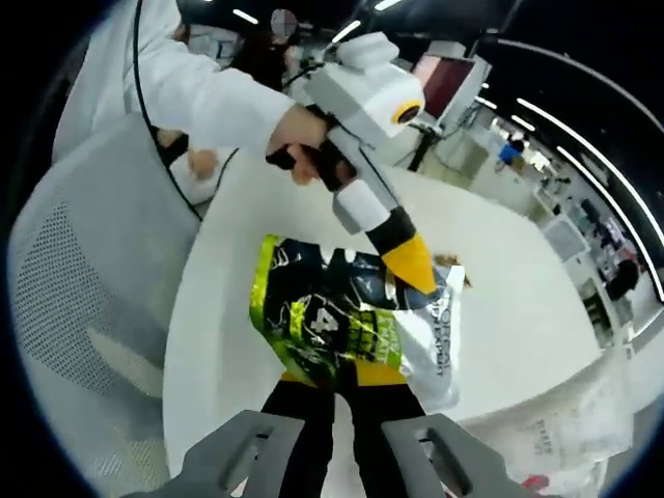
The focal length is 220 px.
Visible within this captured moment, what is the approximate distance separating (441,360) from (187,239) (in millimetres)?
292

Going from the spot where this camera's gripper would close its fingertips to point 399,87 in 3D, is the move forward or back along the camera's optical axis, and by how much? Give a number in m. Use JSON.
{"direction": "back", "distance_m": 0.021}

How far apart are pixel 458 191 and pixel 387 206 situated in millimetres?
553

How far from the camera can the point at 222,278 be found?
0.673ft

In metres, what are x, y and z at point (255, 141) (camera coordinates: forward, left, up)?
(0.153, 0.075, 0.098)

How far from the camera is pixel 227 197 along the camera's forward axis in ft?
0.932

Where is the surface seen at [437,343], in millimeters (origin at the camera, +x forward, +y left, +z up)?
(133, -63, -58)

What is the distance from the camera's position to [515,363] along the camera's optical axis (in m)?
0.232

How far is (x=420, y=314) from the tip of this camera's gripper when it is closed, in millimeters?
43

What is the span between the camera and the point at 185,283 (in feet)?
0.611

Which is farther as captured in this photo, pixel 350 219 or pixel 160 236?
pixel 160 236

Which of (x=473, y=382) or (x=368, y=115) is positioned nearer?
(x=368, y=115)

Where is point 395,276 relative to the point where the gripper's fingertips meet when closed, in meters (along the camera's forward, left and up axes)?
(0.010, -0.021, 0.044)

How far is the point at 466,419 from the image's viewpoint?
16.8cm

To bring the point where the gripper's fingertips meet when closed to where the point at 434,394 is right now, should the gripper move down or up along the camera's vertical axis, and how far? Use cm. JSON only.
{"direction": "down", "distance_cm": 4.2}

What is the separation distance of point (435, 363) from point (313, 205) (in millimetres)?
268

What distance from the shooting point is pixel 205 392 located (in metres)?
0.131

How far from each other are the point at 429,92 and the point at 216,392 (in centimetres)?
79.6

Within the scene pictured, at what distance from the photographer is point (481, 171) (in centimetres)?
232.0

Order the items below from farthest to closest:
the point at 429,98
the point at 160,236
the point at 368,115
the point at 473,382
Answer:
the point at 429,98
the point at 473,382
the point at 160,236
the point at 368,115

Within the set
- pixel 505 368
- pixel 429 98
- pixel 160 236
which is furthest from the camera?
pixel 429 98

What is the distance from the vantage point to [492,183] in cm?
216.5

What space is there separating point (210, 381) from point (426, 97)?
2.571 feet

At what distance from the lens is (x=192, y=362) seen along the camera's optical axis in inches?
5.61

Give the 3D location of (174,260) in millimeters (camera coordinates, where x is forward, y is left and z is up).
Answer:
(196, 196, -2)

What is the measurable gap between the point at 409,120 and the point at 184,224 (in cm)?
26.7

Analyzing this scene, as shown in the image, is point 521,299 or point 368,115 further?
point 521,299
